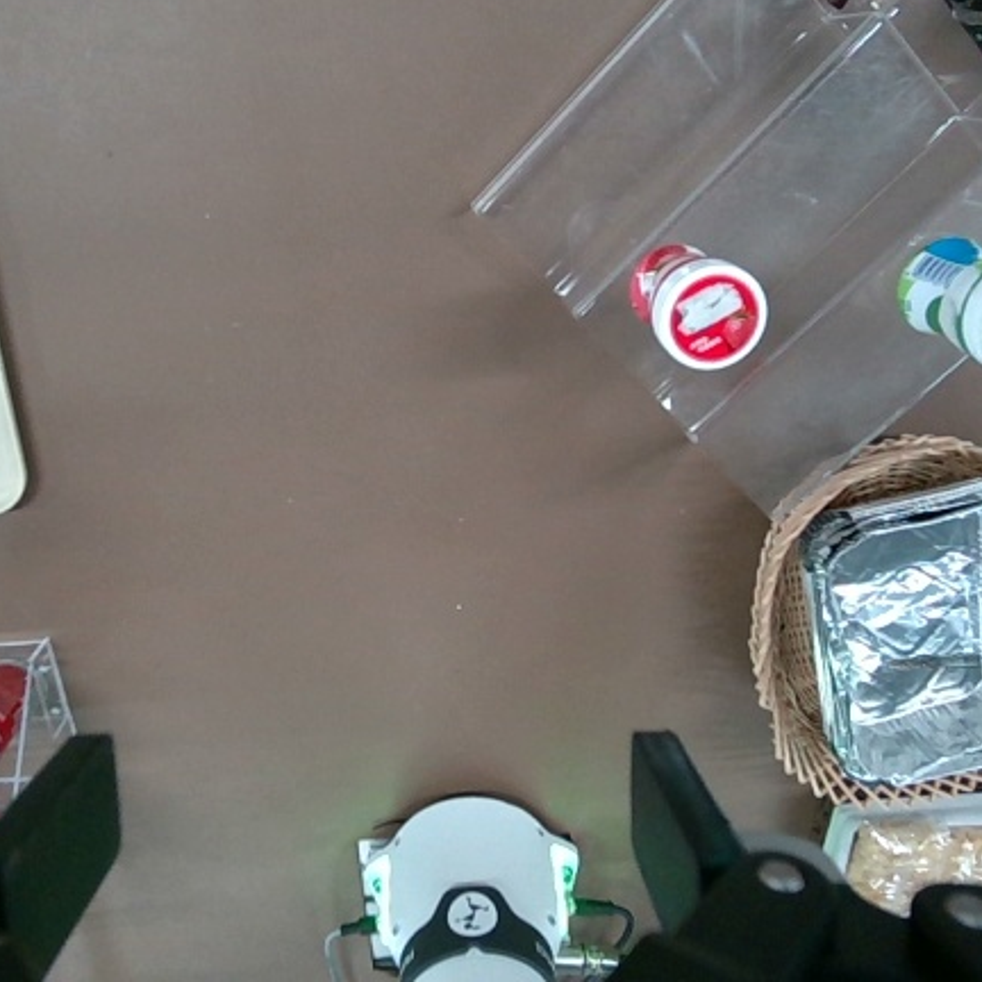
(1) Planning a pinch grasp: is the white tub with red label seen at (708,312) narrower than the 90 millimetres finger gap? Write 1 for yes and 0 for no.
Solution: 1
